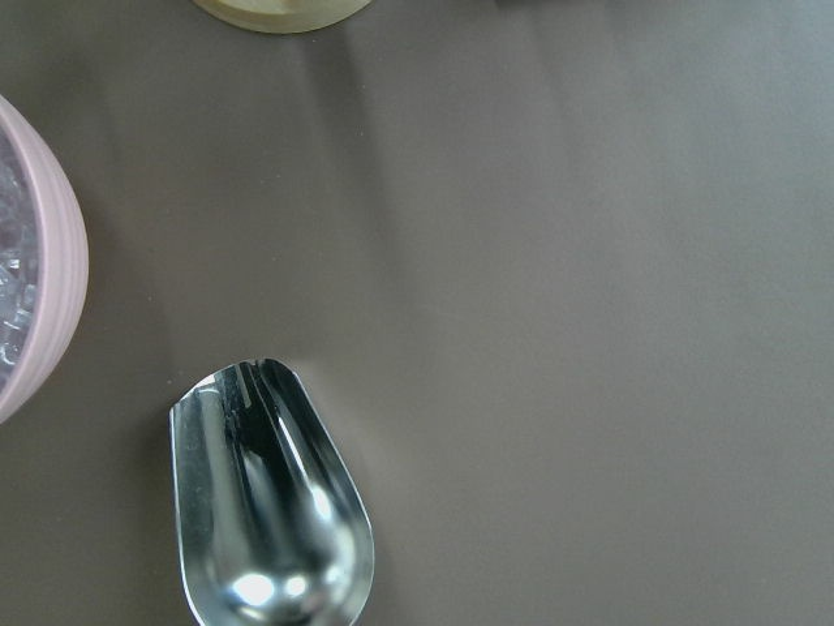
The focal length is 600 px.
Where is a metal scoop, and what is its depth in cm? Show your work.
Position in the image: (274, 527)
Edges: (176, 501), (355, 489)
Apparent span = sqrt((355 - 176)^2 + (501 - 489)^2) = 179 px
Actual span ≈ 9.2 cm
Depth = focal length * actual span / apparent span = 600 * 9.2 / 179 = 30.8 cm
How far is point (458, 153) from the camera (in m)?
0.330
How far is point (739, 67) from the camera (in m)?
0.328
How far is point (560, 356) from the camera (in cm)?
33.5
